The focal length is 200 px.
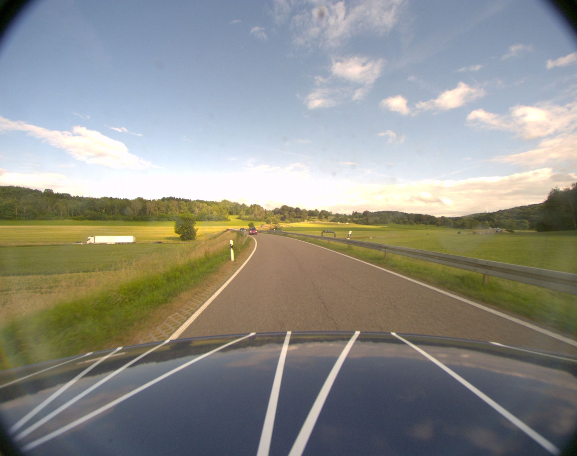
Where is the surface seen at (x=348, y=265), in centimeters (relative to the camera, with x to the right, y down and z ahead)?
(243, 147, 839)

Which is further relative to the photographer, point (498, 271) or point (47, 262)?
point (47, 262)

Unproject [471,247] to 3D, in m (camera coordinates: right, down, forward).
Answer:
(50.47, 4.62, 56.28)

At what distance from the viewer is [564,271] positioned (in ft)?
87.9

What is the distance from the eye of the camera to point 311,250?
14185mm

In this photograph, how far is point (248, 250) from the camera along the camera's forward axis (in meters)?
15.6

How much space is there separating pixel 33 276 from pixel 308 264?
124 feet

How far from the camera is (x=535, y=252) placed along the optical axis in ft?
145

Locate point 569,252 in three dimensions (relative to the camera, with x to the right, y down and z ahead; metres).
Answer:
(58.87, 4.66, 42.59)

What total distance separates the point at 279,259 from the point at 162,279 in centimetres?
554

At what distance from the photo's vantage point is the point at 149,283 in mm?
5867

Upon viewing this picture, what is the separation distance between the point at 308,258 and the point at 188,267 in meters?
5.73

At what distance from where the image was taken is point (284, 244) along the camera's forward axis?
64.9 ft

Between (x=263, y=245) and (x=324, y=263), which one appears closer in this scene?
(x=324, y=263)

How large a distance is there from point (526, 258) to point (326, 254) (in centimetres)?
4833

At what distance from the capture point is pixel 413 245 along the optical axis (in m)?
66.0

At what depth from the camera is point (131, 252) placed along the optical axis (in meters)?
54.4

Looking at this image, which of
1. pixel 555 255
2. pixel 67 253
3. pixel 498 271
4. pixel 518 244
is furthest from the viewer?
pixel 518 244

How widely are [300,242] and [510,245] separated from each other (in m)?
71.8

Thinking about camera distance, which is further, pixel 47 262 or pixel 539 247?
pixel 539 247

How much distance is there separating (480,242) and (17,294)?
335 ft

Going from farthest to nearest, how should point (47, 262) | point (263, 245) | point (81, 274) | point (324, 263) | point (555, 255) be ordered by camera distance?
point (555, 255), point (47, 262), point (81, 274), point (263, 245), point (324, 263)

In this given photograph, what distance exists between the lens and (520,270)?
2795cm
